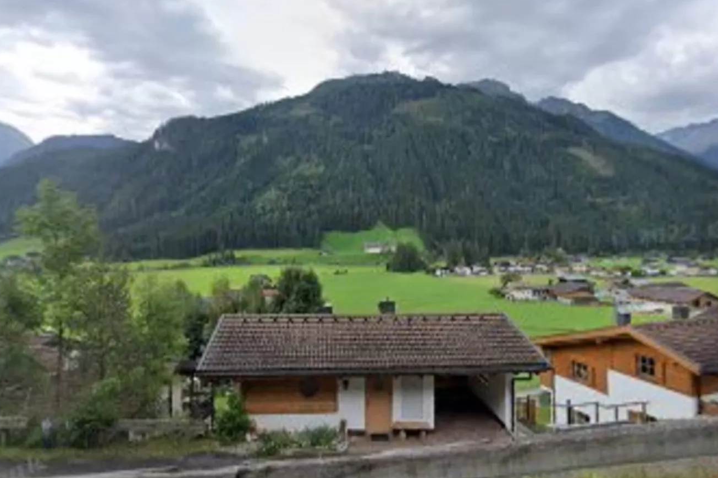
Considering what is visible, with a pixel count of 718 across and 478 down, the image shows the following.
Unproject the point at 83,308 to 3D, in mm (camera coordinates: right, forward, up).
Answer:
(-9658, 22125, -2448)

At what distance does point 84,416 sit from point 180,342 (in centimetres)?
560

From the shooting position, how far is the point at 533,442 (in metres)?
4.05

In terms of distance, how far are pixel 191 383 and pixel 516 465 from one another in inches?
994

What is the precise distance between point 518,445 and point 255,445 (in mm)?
16092

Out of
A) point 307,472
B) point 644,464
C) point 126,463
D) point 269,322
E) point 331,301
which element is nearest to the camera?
point 307,472

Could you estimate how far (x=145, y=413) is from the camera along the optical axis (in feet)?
71.3

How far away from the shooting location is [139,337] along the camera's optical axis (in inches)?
889

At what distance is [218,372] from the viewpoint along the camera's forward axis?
19.1 m

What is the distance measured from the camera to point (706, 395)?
75.1 feet

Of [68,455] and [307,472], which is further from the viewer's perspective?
[68,455]

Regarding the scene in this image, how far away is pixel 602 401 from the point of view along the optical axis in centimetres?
2690

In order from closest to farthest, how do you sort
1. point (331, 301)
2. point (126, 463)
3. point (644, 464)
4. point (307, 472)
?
1. point (307, 472)
2. point (644, 464)
3. point (126, 463)
4. point (331, 301)

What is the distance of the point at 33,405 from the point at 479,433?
14603 millimetres

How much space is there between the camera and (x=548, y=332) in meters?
56.5

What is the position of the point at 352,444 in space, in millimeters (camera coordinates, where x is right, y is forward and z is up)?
(-212, 19102, -6167)

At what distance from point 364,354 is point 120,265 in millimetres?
10364

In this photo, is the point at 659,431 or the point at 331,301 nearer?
the point at 659,431

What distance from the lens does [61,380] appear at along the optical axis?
2219 centimetres

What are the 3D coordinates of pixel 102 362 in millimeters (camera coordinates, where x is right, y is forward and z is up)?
(-8984, 22096, -4329)

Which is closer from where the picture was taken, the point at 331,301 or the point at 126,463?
the point at 126,463

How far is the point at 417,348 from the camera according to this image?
20848mm

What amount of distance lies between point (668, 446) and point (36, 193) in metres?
23.8
